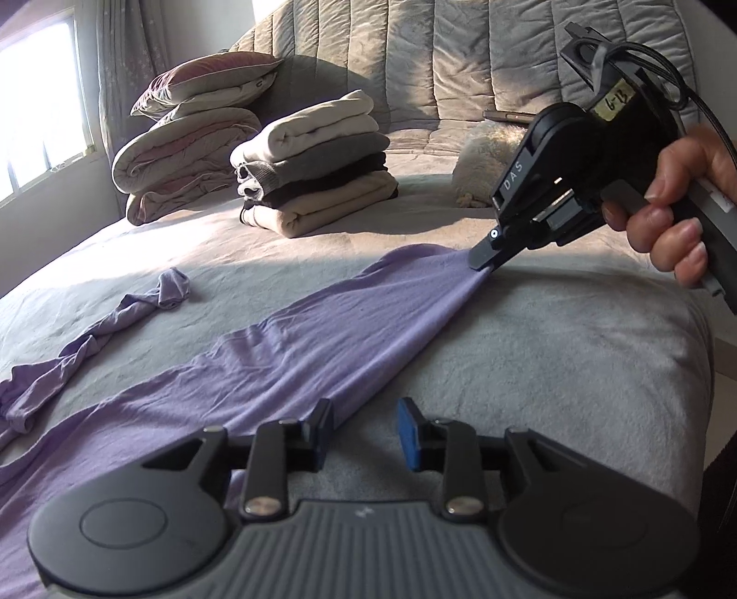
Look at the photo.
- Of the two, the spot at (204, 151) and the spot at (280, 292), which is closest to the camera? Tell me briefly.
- Closer: the spot at (280, 292)
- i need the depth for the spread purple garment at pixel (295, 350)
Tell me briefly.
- It's about 20.4 cm away.
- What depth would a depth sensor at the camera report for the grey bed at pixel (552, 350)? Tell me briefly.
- Roughly 17.2 cm from the viewpoint.
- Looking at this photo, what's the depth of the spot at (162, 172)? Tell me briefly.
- Depth: 80.6 cm.
